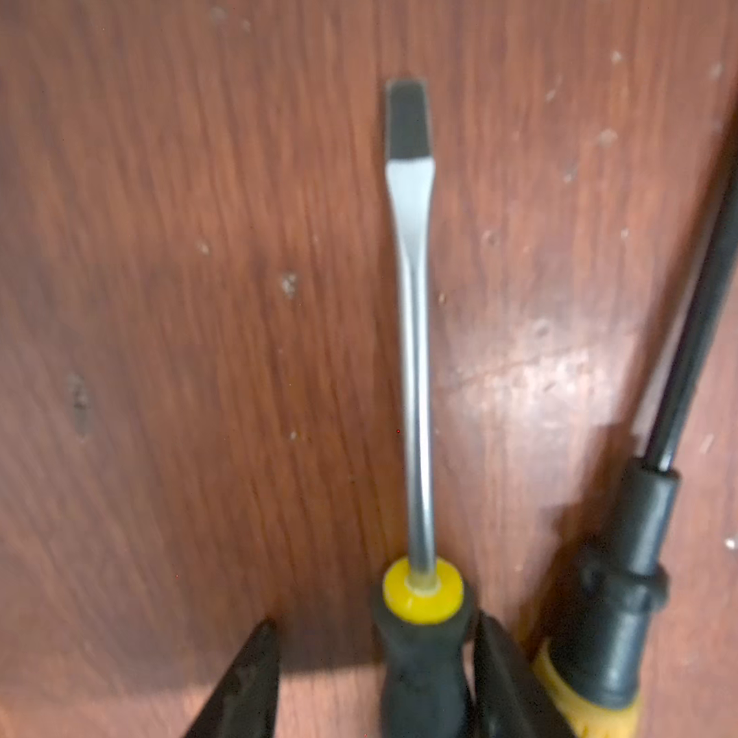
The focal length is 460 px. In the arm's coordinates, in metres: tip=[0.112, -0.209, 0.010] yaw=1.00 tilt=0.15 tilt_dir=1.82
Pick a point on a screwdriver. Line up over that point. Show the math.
Screwdriver: at (421, 599)
Spot straight below the gripper: (384, 628)
Offset right in the image ≈ 0.006 m
Offset up in the image ≈ 0.012 m
Image right, in the arm's axes = (cos(yaw), sin(yaw)) = (cos(1.00), sin(1.00)) = (0.540, 0.841)
Image up, in the arm's axes = (-sin(yaw), cos(yaw)) = (-0.841, 0.540)
Move = offset right * image right + offset up * image up = 0.006 * (0.540, 0.841) + 0.012 * (-0.841, 0.540) = (-0.007, 0.012) m
New position = tip + move = (0.112, -0.209) + (-0.007, 0.012) = (0.105, -0.197) m
Length of the move = sqrt((-0.007)^2 + 0.012^2) = 0.014 m
Lined up already (within 0.02 m)? 0.014 < 0.02, so yes
